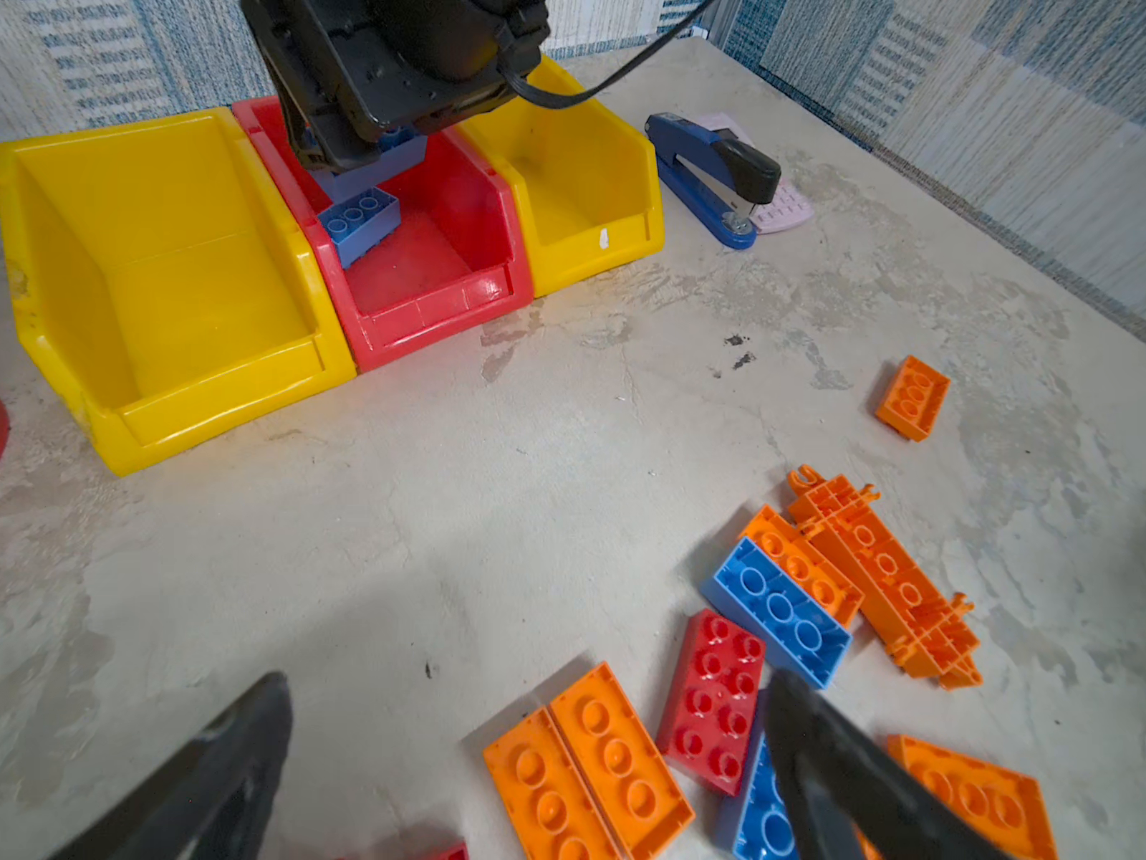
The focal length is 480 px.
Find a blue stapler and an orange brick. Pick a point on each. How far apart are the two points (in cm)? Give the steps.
Blue stapler: pixel (708, 163), depth ≈ 41.7 cm
Orange brick: pixel (646, 810), depth ≈ 20.1 cm
Gap in the image plane ≈ 37.4 cm
Depth gap = 41.7 - 20.1 = 21.6 cm
Distance = √(gap in the image plane² + depth gap²) = √(37.4² + 21.6²) = 43.2 cm
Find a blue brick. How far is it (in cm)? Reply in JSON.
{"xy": [750, 593], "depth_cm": 24.2}
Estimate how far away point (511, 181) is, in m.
0.29
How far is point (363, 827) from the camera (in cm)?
19.3
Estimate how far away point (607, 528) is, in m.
0.27
